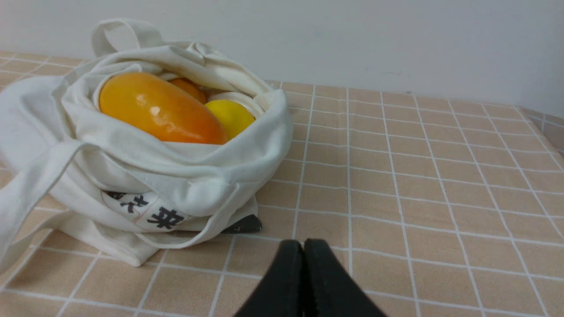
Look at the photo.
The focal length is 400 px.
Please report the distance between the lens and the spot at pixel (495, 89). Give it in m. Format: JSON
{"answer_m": 0.577}
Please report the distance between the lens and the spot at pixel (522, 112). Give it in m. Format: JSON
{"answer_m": 0.584}
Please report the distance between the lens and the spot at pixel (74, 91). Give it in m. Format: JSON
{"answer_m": 0.290}
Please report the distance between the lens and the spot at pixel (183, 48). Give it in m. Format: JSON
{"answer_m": 0.372}
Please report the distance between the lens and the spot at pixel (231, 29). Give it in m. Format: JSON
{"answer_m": 0.556}
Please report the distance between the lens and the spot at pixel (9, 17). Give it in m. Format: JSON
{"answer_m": 0.566}
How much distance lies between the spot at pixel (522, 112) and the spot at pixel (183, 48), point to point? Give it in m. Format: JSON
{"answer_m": 0.491}
